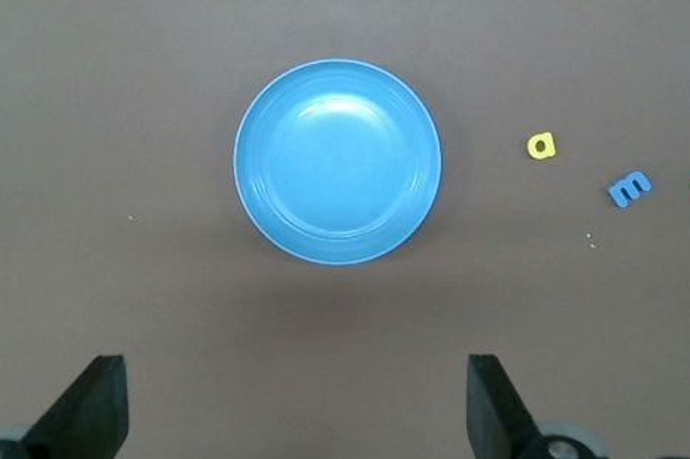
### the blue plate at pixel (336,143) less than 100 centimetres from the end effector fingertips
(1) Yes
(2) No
1

